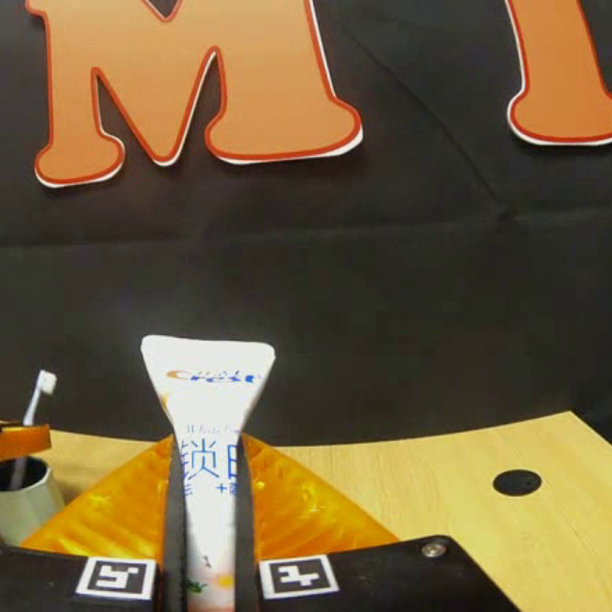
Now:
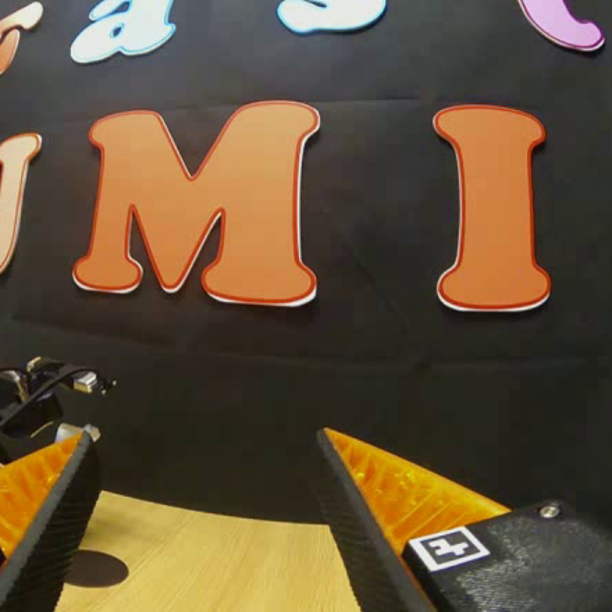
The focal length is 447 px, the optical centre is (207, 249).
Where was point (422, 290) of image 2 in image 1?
[490, 120]
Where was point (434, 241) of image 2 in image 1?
[492, 62]
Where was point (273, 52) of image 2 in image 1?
out of view
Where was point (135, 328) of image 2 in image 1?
[129, 225]
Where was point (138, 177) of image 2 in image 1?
[95, 33]
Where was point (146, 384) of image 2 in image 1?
[164, 295]
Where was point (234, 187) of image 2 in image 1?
[225, 20]
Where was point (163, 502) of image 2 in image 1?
hidden
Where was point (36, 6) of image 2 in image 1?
out of view
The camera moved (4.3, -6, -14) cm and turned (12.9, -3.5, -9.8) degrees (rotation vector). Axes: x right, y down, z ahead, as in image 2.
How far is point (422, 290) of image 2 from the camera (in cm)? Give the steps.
In image 1: (490, 120)
Lens distortion: too large to triangulate
Estimated depth ≈ 46.9 cm
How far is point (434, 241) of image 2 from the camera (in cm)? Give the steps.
In image 1: (492, 62)
Lens distortion: too large to triangulate
Estimated depth ≈ 46.9 cm
